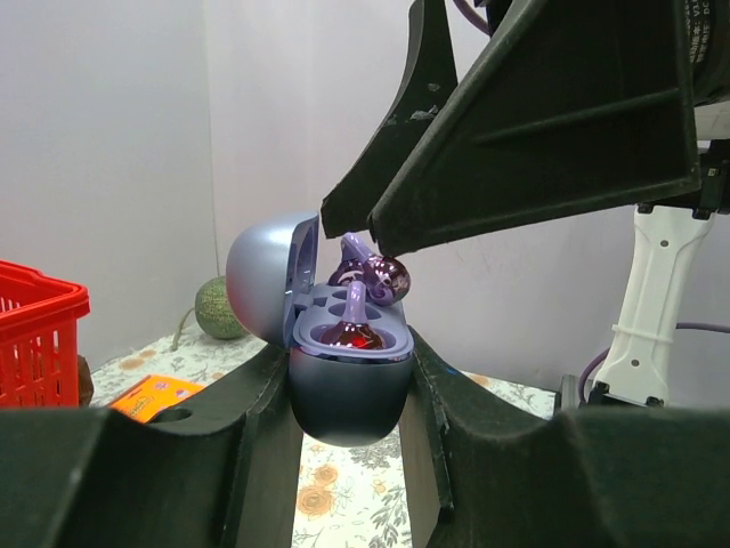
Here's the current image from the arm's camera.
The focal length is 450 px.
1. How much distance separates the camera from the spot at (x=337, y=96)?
roughly 79.5 cm
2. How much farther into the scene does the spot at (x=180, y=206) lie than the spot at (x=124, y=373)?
roughly 15.1 cm
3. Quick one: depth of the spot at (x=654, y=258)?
roughly 42.4 cm
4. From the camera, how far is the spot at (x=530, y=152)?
roughly 11.6 cm
